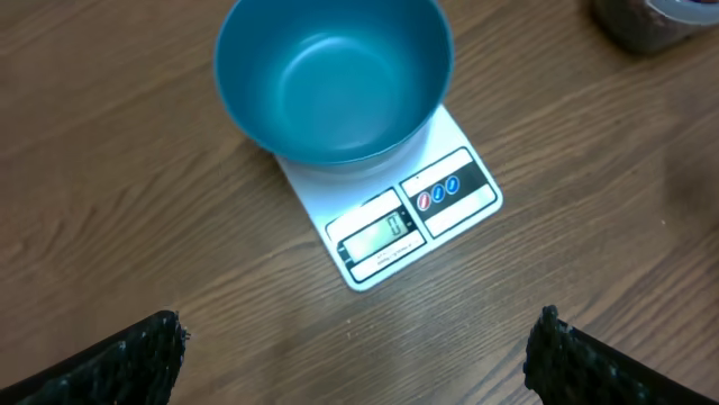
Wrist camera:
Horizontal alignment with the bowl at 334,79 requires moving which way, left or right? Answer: left
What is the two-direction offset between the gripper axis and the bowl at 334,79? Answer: 2.3 cm to the left, then 2.9 cm up
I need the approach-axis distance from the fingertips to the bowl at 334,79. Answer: 26.4 cm
